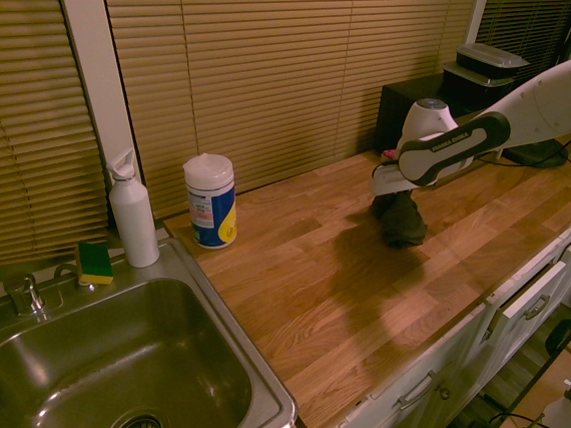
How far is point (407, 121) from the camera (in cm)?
90.7
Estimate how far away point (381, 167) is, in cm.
96.2
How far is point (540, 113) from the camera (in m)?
0.638
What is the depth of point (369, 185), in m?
1.009
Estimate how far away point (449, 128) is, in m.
0.855
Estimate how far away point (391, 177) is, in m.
0.980
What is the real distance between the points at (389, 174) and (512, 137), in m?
0.339
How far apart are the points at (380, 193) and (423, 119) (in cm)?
22.4
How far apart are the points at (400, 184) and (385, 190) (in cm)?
4.3
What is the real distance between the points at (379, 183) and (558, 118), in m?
0.434
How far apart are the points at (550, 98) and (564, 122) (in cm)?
4.4
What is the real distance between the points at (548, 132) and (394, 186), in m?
0.410
